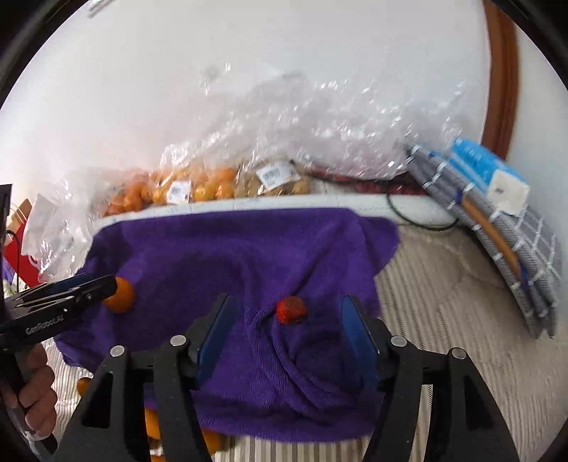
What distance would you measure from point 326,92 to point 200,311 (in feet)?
1.07

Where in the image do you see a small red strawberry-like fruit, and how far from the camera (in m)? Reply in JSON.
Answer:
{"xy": [291, 310], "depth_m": 0.164}

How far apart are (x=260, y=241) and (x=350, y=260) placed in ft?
0.33

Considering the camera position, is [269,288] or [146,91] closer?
[269,288]

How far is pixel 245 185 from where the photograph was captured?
28.9 centimetres

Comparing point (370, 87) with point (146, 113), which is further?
point (146, 113)

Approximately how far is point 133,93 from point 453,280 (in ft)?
1.90

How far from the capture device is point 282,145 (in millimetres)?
291

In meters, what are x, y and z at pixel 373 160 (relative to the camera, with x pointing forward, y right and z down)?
(0.243, 0.106, -0.101)

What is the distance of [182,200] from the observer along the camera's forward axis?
29.9cm

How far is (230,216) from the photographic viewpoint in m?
0.24

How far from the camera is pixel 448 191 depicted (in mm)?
199

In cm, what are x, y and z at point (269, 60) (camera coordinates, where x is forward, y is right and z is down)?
(26.1, -3.0, -29.0)

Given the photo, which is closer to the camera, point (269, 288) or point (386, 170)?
point (269, 288)

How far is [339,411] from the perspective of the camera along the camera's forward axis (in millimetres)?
115

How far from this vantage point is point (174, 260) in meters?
0.24

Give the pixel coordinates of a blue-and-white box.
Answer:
(490,174)

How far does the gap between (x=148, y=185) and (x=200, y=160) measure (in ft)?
0.40

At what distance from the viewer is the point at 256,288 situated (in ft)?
0.66
